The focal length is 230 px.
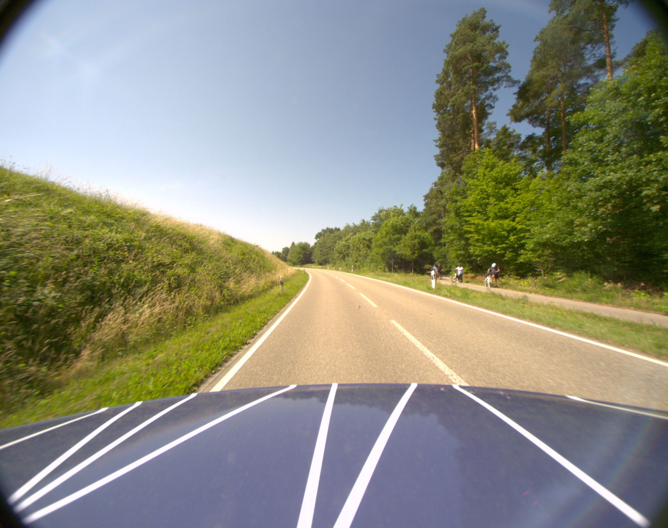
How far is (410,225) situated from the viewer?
36.3 meters

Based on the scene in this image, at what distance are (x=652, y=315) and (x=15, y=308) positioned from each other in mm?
17076

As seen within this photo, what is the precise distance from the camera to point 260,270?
61.3 feet

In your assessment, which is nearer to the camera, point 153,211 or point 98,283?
point 98,283

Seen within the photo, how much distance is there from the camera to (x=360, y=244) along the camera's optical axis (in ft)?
191

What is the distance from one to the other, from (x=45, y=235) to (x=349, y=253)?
184 ft

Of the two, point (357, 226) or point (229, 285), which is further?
point (357, 226)

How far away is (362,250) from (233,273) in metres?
37.4

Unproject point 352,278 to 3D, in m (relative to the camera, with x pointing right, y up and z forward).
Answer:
(1.89, -1.28, 25.00)

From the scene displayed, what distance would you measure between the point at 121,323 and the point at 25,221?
2.80m

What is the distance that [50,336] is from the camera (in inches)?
156

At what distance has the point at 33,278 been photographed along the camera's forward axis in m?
4.51

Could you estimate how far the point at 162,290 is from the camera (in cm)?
673

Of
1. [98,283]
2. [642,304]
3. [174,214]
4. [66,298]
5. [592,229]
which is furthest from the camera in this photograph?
[174,214]

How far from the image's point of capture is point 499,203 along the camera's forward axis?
17.9 m

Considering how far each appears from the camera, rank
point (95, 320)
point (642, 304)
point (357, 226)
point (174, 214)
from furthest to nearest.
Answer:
point (357, 226) → point (174, 214) → point (642, 304) → point (95, 320)

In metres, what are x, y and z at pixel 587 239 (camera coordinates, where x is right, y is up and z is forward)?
(12.42, 1.33, 11.53)

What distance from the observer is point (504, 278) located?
20437mm

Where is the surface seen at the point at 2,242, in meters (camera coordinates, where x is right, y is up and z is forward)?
(-7.04, 0.51, 4.97)

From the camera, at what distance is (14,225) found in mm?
5112

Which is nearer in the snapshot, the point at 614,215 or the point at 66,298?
the point at 66,298

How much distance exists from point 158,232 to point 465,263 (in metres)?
29.3

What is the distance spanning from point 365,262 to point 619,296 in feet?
121
